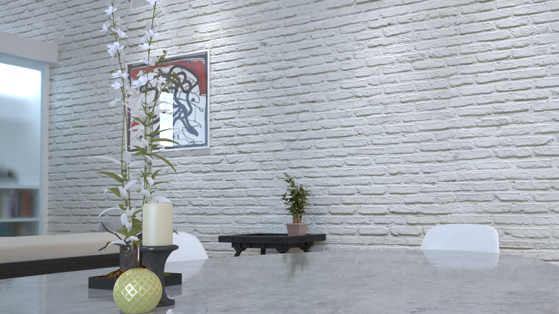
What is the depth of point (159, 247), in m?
0.881
